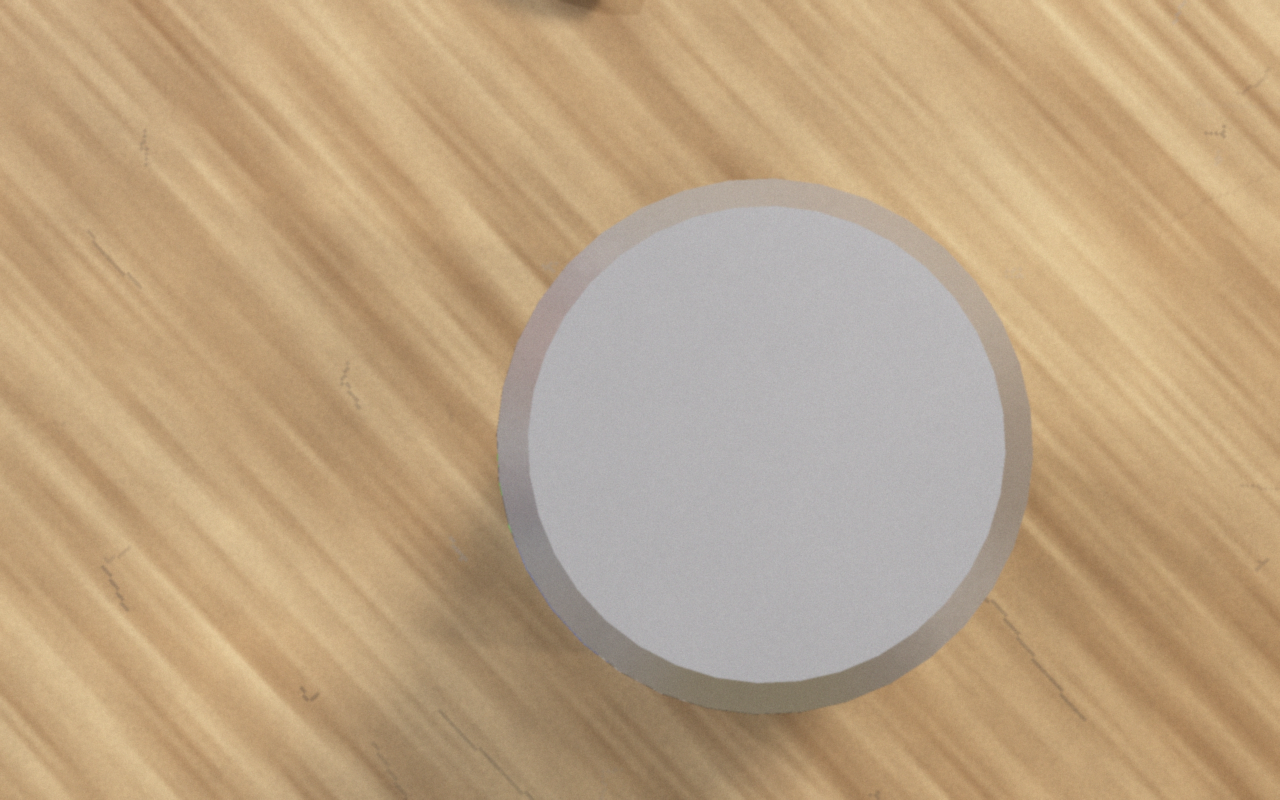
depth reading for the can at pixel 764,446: 0.29 m
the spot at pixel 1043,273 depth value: 0.42 m
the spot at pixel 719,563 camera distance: 0.29 m
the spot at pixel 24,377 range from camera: 0.41 m
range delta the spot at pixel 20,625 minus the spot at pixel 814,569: 0.12 m
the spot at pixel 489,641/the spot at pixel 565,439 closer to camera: The spot at pixel 565,439
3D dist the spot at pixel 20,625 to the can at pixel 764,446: 0.17 m
